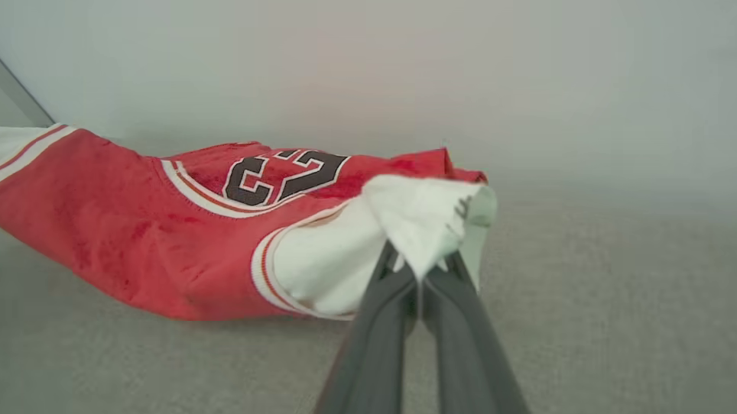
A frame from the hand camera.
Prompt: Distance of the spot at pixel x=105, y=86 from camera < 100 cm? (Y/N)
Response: Y

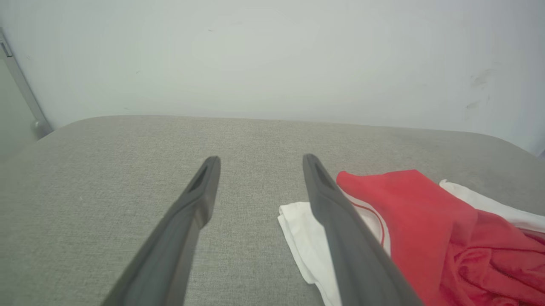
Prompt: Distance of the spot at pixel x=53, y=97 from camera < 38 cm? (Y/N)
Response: N

